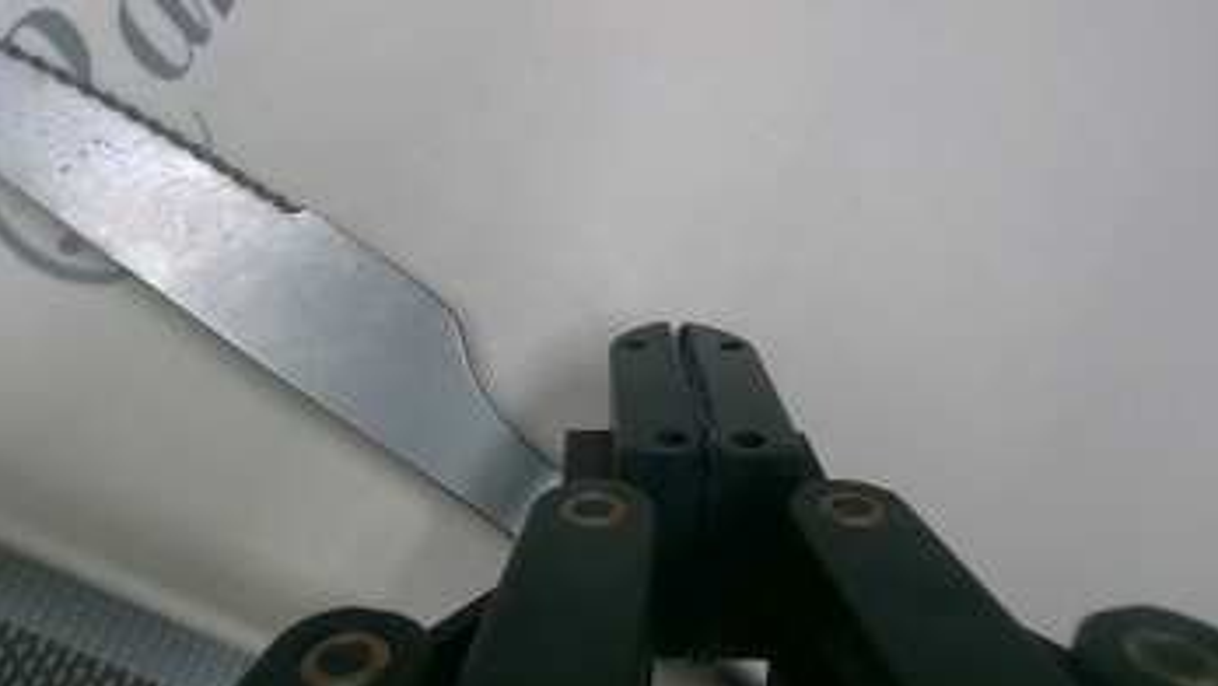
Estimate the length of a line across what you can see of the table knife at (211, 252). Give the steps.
Real size: about 1.7 cm
Endpoints: (179, 301), (251, 194)
Size in pixels = sqrt((251 - 179)^2 + (301 - 194)^2) = 129 px
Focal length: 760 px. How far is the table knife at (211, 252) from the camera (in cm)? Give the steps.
Depth = focal length * real size / size in pixels = 760 * 1.7 / 129 = 10.0 cm
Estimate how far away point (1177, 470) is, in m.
0.13
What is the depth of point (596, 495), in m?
0.08
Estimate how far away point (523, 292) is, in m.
0.11
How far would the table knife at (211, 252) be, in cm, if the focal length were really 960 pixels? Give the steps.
Depth = focal length * real size / size in pixels = 960 * 1.7 / 129 = 12.7 cm
